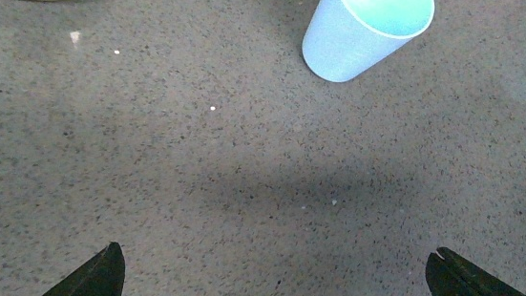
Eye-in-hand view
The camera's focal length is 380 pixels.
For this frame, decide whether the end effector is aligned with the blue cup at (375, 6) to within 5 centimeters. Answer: no
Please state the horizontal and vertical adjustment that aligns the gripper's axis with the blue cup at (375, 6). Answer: 0.100 meters right; 0.038 meters up
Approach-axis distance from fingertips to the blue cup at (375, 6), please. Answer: 0.250 meters
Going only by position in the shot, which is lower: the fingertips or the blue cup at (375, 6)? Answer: the fingertips
